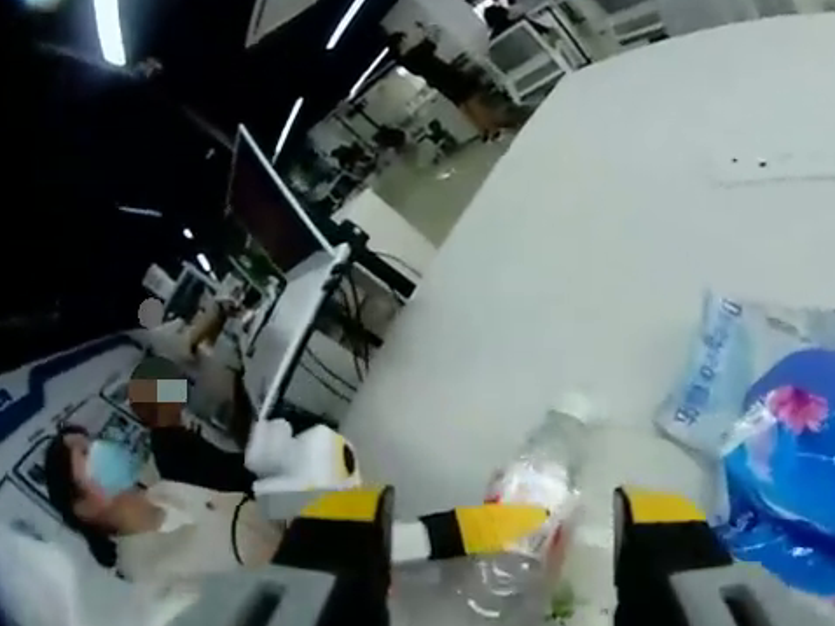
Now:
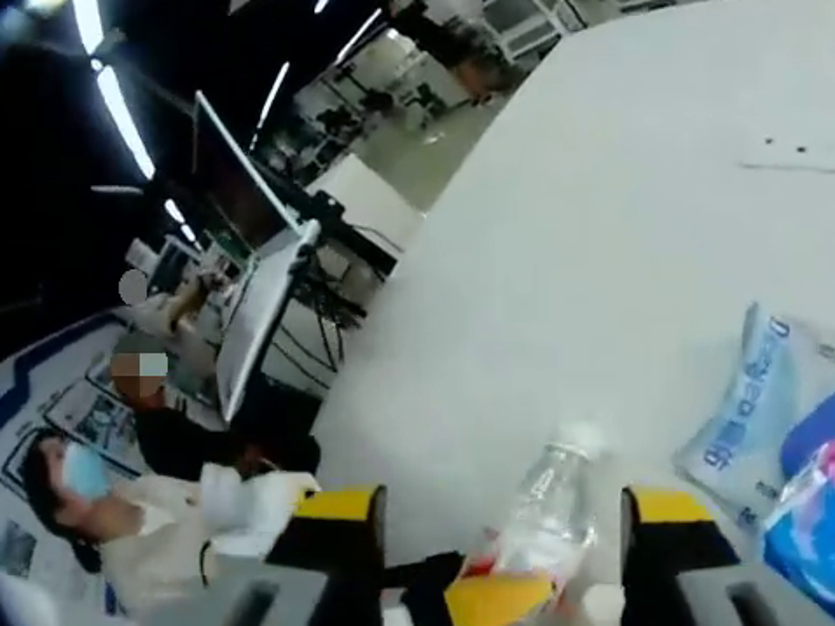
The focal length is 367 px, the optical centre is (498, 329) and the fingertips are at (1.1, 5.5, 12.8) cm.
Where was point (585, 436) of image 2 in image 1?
[578, 403]
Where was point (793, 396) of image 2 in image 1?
[749, 362]
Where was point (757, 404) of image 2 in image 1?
[717, 371]
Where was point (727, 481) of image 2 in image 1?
[696, 434]
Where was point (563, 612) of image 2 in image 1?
[559, 544]
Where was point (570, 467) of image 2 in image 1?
[567, 426]
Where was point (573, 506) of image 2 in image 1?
[569, 458]
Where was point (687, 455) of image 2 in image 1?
[661, 413]
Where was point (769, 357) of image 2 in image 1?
[725, 332]
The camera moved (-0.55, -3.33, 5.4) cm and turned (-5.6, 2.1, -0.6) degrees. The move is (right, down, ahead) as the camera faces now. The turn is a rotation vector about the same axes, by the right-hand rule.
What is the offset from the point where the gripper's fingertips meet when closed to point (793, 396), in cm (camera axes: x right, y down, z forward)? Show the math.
Same point in image 1: (749, 362)
Lens distortion: too large to triangulate
Depth by eye ≈ 14.6 cm
Right of the camera ≈ 15.7 cm
Down from the camera ≈ 3.5 cm
From the fingertips = (right, down, depth) - fingertips = (15.7, 3.5, 14.6) - (1.1, 5.5, 12.8) = (14.6, -2.0, 1.8) cm
Is that point where the fingertips would close? no
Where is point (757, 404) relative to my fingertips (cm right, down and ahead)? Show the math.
Same point in image 1: (717, 371)
Lens distortion: too large to triangulate
Depth by eye ≈ 15.8 cm
Right of the camera ≈ 13.9 cm
Down from the camera ≈ 4.0 cm
From the fingertips = (right, down, depth) - fingertips = (13.9, 4.0, 15.8) - (1.1, 5.5, 12.8) = (12.8, -1.5, 3.0) cm
Is that point where the fingertips would close? no
